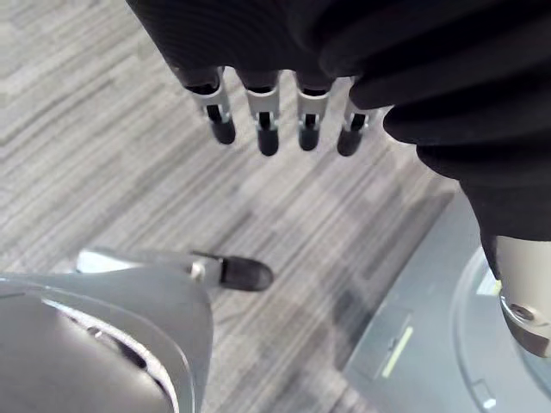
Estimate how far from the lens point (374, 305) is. 61.6 cm
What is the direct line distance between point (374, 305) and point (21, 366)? 63.1 cm
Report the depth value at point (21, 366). 9.1 cm
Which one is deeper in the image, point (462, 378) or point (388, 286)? point (388, 286)
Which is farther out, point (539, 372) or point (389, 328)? point (389, 328)
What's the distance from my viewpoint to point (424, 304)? 48.7 cm
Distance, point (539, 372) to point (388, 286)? 35.5 cm
